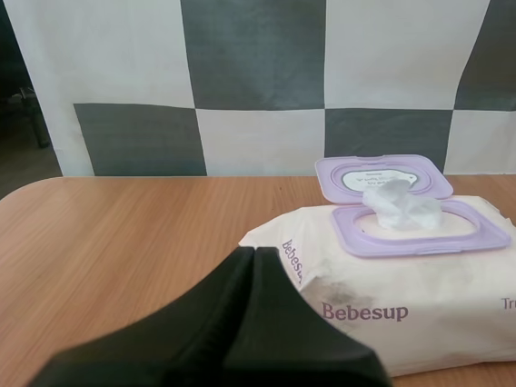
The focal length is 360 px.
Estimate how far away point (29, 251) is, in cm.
32.7
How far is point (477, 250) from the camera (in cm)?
21.4
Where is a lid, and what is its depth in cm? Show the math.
Pixel: (345, 177)
Edges: (320, 181), (441, 175)
Apparent span = sqrt((441 - 320)^2 + (181 - 175)^2) = 121 px
Real span ≈ 10.1 cm
Depth = focal length * real span / apparent span = 360 * 10.1 / 121 = 30.0 cm
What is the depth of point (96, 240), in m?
0.340
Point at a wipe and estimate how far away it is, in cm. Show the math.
Pixel: (400, 210)
Edges: (363, 204), (440, 204)
Apparent span = 440 - 363 = 77 px
Real span ≈ 5.2 cm
Depth = focal length * real span / apparent span = 360 * 5.2 / 77 = 24.3 cm
